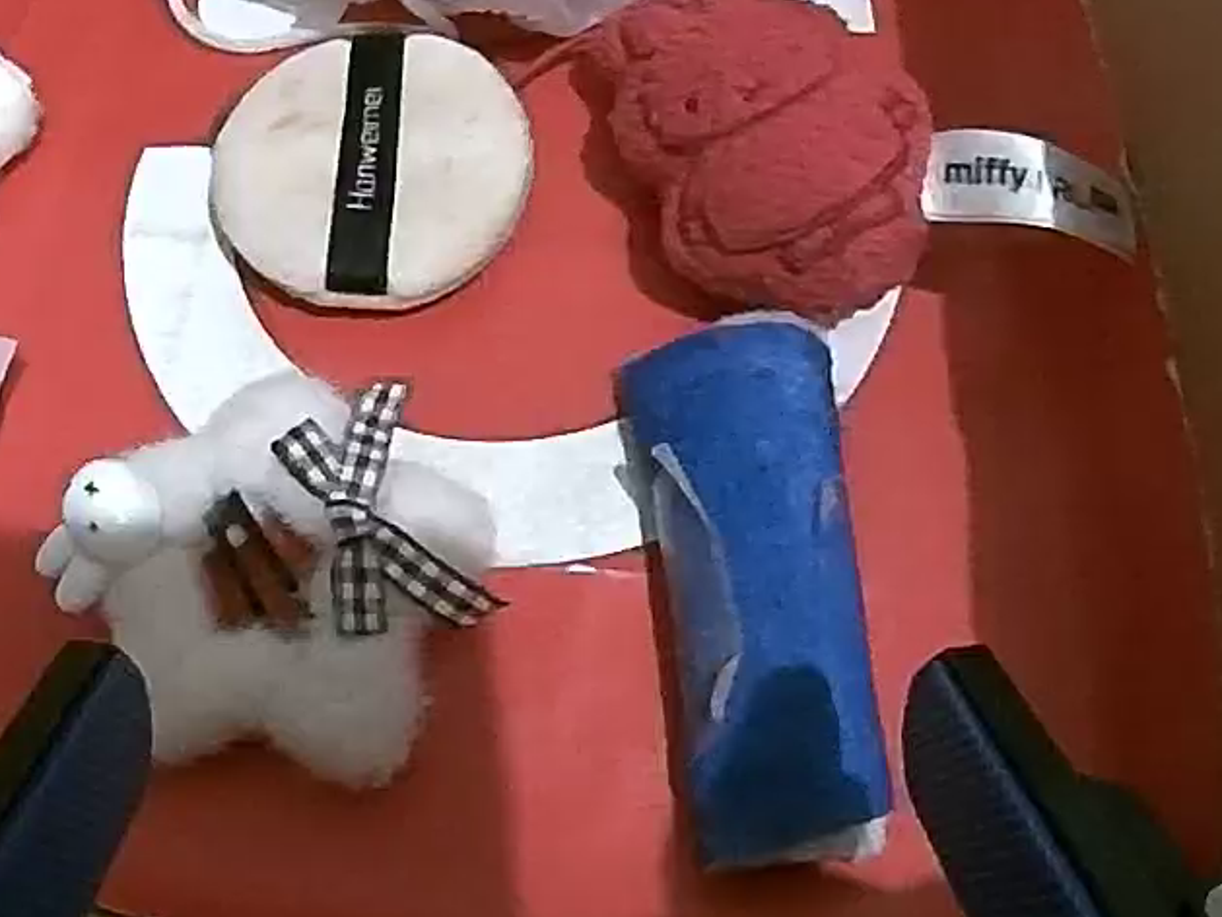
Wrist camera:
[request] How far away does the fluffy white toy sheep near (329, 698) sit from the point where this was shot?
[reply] approximately 0.150 m
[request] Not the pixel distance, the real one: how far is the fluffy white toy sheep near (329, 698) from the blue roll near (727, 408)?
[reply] approximately 0.066 m
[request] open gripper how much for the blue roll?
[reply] approximately 0.025 m
